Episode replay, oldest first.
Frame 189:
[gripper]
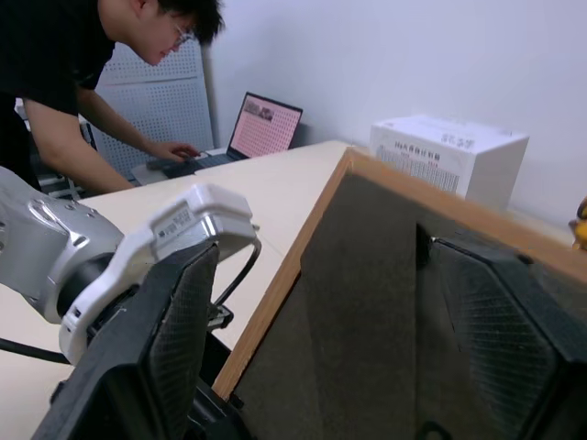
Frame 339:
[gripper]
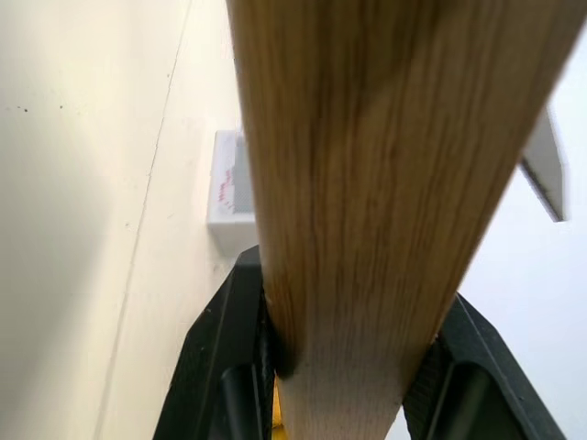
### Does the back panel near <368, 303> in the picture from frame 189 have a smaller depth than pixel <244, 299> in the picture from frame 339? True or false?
false

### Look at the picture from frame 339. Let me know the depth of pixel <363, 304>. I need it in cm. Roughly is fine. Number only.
6

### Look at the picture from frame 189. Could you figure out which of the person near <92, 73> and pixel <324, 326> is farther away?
person near <92, 73>

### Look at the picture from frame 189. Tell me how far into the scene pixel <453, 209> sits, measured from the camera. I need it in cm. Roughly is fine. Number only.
12

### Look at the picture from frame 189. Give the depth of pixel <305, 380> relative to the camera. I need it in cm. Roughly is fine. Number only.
15

